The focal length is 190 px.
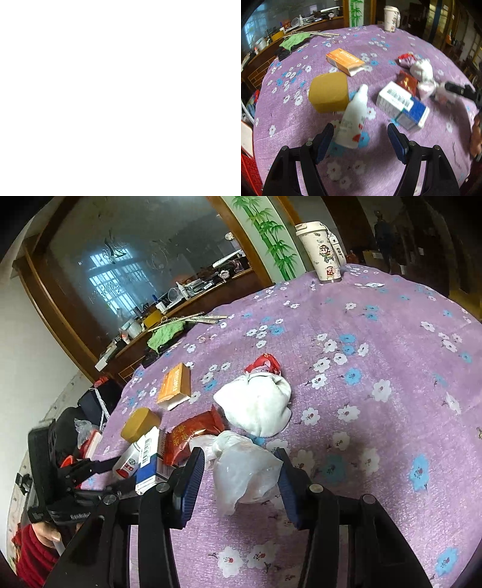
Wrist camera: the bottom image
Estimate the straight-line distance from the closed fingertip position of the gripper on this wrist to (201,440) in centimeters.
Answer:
5.2

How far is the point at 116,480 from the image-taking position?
0.799 feet

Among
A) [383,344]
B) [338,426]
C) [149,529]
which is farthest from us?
[383,344]

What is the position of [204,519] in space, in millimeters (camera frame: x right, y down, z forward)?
(-30, 103, 142)

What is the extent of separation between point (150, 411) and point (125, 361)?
38.17 inches

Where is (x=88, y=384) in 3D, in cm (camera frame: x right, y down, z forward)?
(-143.5, -19.5, 133.9)

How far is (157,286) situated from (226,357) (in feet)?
2.828

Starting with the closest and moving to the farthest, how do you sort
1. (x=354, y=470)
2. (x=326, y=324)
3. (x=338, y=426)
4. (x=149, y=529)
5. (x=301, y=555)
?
(x=149, y=529), (x=301, y=555), (x=354, y=470), (x=338, y=426), (x=326, y=324)

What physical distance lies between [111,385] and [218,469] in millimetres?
1373

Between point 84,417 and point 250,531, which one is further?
point 84,417

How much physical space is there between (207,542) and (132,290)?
4.012 ft

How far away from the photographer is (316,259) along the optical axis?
13.52 inches

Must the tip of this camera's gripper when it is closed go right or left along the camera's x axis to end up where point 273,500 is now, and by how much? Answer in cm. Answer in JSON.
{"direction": "right", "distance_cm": 2.6}

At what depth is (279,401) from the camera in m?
0.158

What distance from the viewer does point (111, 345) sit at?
994 mm

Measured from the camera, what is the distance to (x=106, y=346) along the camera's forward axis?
1106mm

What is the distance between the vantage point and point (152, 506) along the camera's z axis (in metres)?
0.062

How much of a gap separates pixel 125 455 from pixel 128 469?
0.020 meters

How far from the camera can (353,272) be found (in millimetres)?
362

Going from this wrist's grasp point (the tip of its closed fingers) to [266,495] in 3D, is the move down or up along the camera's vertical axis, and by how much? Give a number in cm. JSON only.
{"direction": "down", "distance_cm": 2.5}

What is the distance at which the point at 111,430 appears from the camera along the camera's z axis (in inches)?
15.18

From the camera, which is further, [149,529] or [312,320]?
[312,320]

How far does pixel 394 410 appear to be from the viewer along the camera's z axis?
0.118 metres

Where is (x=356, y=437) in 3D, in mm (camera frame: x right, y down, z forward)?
(97, 27, 128)

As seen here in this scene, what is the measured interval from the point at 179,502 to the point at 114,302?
132.9 cm

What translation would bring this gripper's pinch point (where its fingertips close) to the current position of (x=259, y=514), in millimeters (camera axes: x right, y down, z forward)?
(16, 49, -3)

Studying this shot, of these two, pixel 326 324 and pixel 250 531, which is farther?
pixel 326 324
